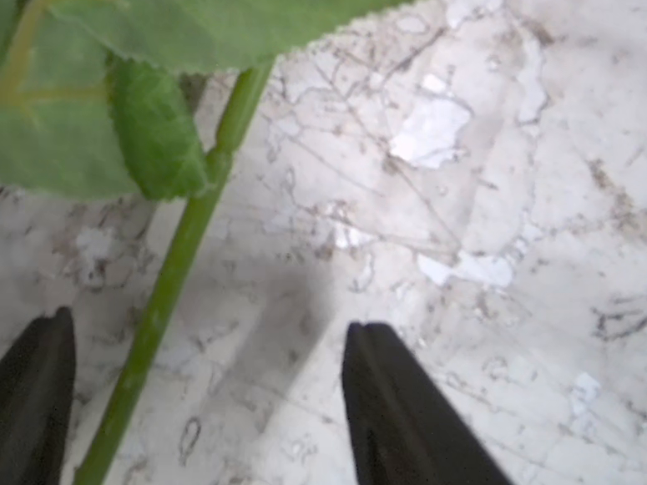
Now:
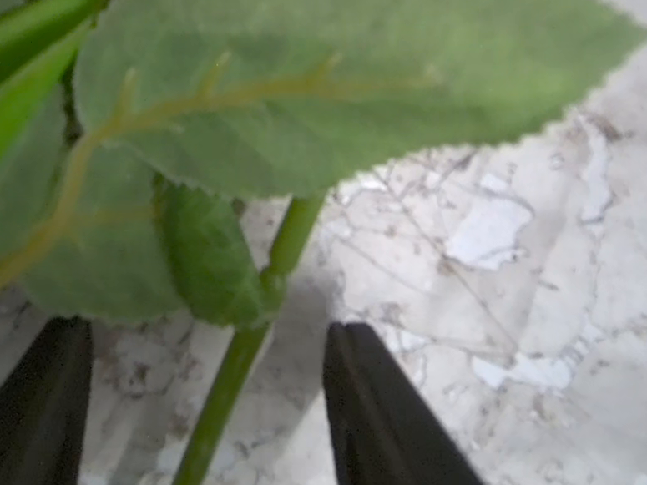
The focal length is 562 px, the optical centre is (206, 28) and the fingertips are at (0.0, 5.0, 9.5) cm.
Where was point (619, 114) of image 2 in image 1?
[551, 19]
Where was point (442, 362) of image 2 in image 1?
[389, 259]
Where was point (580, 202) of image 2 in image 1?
[517, 104]
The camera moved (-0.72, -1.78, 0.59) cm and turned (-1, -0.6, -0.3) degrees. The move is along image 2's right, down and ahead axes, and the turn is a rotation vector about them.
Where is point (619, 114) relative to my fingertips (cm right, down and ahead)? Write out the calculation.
Match in image 1: (551, 19)
Lens distortion: small
With the camera's turn undone = (551, 19) rotated by (1, 0.6, 0.3) degrees = (559, 11)
Disparity in y = 11 - 114 = -103 px
Pixels from centre = 11 - 28 = -17 px
Depth = (focal length * move down - pixels from centre * move ahead) / disparity = (562 * (-1.78) - (-17) * 0.59) / (-103) = (-1000.36 - (-10.03)) / (-103) = -990.33 / (-103) = 9.6 cm
Right of the camera = (x - centre x) * depth / focal length = (619 - 206) * 9.6 / 562 = 7.1 cm
Down from the camera = (y - centre y) * depth / focal length = (114 - 28) * 9.6 / 562 = 1.5 cm
Offset = (right, down, depth) - fingertips = (7.1, 1.5, 9.6) - (0.0, 5.0, 9.5) = (7.1, -3.5, 0.1) cm
Between the fingers? no
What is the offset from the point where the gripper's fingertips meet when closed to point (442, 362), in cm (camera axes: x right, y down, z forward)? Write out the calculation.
Match in image 1: (389, 259)
Lens distortion: small
With the camera's turn undone = (389, 259) rotated by (1, 0.6, 0.3) degrees = (393, 249)
Disparity in y = 249 - 362 = -113 px
Pixels from centre = 249 - 28 = 221 px
Depth = (focal length * move down - pixels from centre * move ahead) / disparity = (562 * (-1.78) - 221 * 0.59) / (-113) = (-1000.36 - 130.39) / (-113) = -1130.75 / (-113) = 10.0 cm
Right of the camera: about 4.2 cm
Down from the camera: about 5.6 cm
Offset = (right, down, depth) - fingertips = (4.2, 5.6, 10.0) - (0.0, 5.0, 9.5) = (4.2, 0.6, 0.5) cm
Between the fingers? maybe
